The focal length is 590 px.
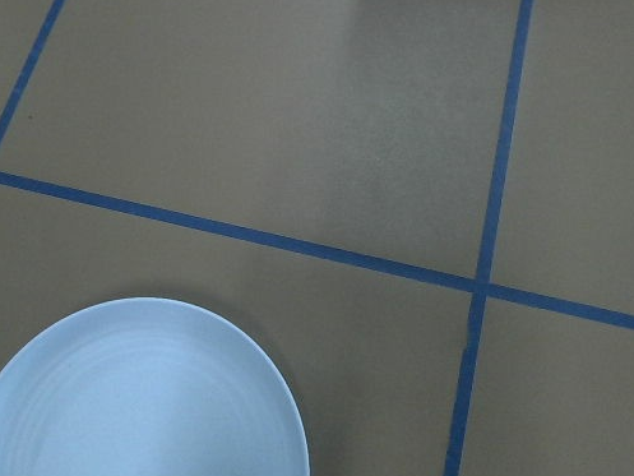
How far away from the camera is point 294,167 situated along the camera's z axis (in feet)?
1.526

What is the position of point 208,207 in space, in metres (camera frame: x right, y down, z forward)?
(-0.085, -0.024, 0.456)

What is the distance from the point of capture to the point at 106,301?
1.429ft

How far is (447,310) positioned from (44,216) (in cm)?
31.8

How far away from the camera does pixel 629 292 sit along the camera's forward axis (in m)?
0.435

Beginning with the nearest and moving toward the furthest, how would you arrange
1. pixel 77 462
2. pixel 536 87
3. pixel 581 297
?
1. pixel 77 462
2. pixel 581 297
3. pixel 536 87

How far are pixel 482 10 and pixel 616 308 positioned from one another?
26.4 centimetres

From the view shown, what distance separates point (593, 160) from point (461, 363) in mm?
190

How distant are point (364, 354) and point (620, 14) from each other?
14.05 inches

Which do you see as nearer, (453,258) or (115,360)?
(115,360)

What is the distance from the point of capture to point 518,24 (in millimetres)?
502

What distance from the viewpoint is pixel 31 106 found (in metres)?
0.484

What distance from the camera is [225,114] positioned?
480mm

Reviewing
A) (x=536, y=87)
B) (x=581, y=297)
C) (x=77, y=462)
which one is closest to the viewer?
(x=77, y=462)

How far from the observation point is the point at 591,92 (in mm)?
482

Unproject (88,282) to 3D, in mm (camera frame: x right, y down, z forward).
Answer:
(-173, 34, 440)

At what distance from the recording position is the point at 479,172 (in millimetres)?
462

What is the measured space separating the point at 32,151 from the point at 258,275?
8.53 inches

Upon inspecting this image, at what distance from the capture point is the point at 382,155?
1.534 ft

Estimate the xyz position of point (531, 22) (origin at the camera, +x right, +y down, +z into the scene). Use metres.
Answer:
(0.179, -0.181, 0.502)

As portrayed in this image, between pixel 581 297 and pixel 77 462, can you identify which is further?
pixel 581 297

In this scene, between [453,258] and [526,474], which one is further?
[453,258]

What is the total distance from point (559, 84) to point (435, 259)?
181 mm
